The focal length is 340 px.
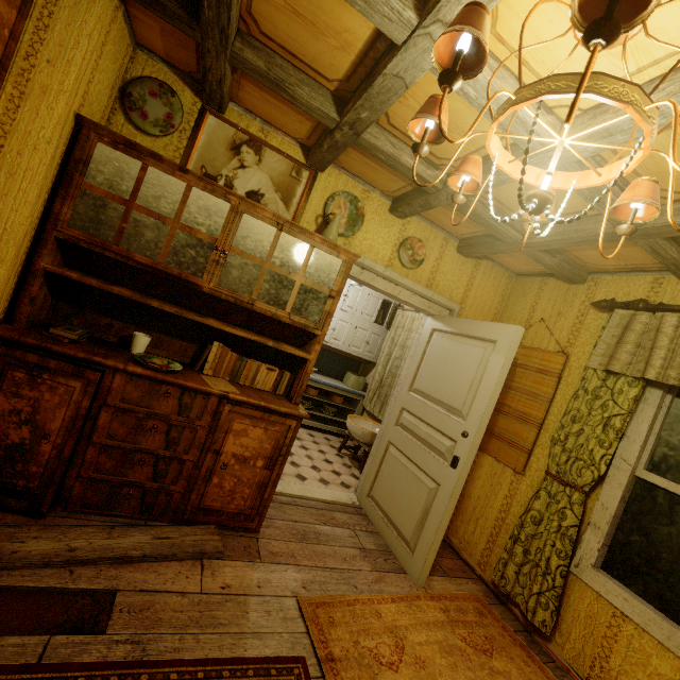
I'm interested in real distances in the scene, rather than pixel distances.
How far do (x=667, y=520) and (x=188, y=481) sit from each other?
3127 mm

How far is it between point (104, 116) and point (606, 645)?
4.71 metres

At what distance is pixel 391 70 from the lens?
1562mm

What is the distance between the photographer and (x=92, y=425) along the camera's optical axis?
203 centimetres

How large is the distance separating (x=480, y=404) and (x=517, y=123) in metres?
1.81

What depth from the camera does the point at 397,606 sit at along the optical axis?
2.30 metres

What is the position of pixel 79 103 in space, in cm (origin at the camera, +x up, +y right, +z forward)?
(131, -144, 188)

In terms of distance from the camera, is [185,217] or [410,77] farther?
[185,217]

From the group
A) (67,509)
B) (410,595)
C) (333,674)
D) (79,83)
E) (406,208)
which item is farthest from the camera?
(406,208)

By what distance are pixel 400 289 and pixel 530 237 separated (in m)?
1.14

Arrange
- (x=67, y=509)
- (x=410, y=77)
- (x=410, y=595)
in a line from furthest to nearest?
(x=410, y=595), (x=67, y=509), (x=410, y=77)

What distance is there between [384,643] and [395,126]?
309cm

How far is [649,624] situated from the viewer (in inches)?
79.7

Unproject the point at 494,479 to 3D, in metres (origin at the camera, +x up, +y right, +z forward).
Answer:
(-1.32, 1.47, 3.22)

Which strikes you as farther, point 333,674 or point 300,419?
point 300,419

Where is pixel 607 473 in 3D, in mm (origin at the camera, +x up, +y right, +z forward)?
(-968, 1940, 2469)

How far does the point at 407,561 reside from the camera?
2.70 meters

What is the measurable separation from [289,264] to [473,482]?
279 centimetres

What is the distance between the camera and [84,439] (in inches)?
79.6

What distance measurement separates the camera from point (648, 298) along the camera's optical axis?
261cm

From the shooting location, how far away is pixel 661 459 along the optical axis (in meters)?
2.31

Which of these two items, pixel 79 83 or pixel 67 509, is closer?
pixel 79 83

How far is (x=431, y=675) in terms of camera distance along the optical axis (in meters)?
1.88
